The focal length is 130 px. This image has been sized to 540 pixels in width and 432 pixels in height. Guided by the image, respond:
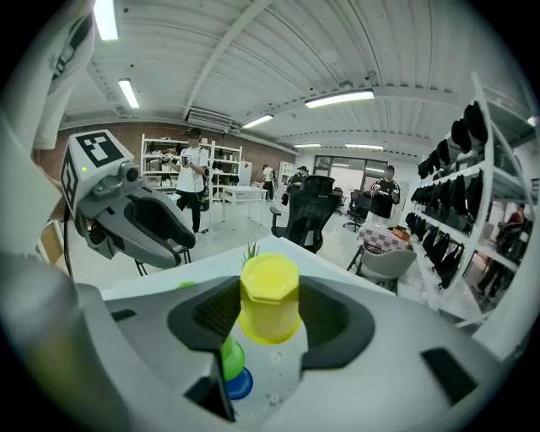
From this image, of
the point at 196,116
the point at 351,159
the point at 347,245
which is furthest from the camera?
the point at 351,159

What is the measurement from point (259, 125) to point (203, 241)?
13.574 feet

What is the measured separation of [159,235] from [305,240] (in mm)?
1177

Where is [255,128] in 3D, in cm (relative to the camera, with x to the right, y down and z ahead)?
(-54.4, -321.4, 423.6)

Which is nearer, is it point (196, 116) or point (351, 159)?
point (196, 116)

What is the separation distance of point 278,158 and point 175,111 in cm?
445.2

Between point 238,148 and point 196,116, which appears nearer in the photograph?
point 196,116

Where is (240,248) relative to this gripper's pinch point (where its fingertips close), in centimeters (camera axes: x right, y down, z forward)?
(-12.4, 10.3, 45.4)

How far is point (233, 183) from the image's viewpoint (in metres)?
4.289

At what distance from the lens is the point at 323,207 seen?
1082mm

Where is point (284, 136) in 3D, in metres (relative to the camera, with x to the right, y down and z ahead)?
(0.624, -3.241, 4.784)

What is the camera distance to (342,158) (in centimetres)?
475.3

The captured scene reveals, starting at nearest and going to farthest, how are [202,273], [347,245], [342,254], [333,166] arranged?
1. [202,273]
2. [342,254]
3. [347,245]
4. [333,166]

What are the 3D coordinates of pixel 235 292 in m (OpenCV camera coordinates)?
(-0.025, 0.059, 0.085)

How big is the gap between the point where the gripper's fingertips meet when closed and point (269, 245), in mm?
511

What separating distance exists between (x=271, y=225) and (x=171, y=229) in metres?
2.800

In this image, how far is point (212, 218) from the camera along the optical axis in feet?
9.361

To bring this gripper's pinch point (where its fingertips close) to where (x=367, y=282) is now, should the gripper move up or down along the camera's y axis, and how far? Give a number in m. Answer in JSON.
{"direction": "down", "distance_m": 0.217}

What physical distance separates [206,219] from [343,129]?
457.0 cm

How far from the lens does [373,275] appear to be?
87.8cm

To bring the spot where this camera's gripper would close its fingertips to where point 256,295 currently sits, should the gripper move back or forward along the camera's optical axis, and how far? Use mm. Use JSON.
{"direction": "back", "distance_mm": 25}

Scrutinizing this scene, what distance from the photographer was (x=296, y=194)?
1.025m

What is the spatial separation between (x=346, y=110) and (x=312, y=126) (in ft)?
4.877

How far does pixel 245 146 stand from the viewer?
4571mm

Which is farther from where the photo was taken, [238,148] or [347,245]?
[238,148]

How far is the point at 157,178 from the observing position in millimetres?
2713

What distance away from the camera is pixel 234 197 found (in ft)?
7.462
